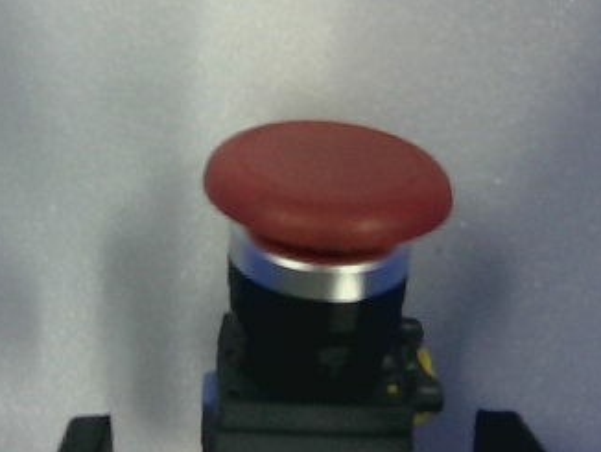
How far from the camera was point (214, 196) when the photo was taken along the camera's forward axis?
0.134 metres

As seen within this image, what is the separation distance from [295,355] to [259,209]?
24mm

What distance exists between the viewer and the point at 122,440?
0.592ft

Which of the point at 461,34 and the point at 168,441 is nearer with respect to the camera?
the point at 461,34

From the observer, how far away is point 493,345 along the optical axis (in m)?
0.174

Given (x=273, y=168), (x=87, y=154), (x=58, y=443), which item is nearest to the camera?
(x=273, y=168)

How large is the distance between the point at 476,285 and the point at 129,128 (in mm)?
72

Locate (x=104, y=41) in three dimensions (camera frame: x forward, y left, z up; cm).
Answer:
(14.8, 3.5, 3.3)

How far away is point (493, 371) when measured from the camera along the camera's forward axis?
176 millimetres

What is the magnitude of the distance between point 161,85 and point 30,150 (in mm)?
28

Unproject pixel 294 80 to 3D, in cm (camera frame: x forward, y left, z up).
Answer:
(15.2, 0.1, 2.6)

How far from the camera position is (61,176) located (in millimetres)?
157

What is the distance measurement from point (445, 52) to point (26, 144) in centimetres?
7.8

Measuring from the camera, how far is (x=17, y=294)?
0.166 m

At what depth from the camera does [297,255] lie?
129mm

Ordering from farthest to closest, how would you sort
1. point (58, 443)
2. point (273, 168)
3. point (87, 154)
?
1. point (58, 443)
2. point (87, 154)
3. point (273, 168)

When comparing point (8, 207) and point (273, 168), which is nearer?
point (273, 168)

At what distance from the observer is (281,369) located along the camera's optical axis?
138mm

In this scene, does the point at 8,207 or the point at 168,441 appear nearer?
the point at 8,207

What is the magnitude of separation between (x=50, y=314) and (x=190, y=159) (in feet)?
0.142

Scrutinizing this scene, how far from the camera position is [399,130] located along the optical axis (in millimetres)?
156

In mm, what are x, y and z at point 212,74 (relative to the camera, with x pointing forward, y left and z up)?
(151, 16, 27)
